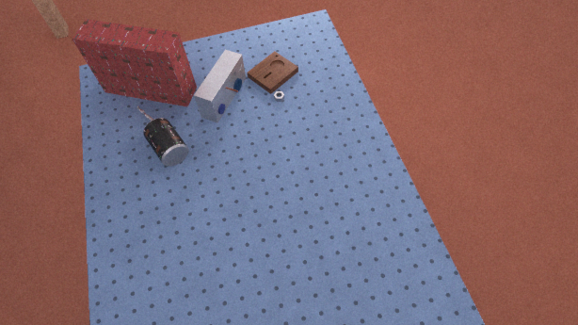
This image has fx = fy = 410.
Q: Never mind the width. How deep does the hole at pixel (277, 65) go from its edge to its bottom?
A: 0.005 m.
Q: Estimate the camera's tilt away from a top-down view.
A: 31 degrees.
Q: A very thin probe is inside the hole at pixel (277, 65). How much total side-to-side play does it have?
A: 0.041 m.
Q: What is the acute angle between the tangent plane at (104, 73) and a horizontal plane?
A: 90 degrees.
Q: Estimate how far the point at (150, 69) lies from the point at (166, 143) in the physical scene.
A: 0.204 m.
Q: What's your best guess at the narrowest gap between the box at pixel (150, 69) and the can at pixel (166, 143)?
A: 0.083 m.
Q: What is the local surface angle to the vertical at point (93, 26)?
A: 90 degrees.
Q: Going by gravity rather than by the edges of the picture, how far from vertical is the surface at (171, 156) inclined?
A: 1 degree.
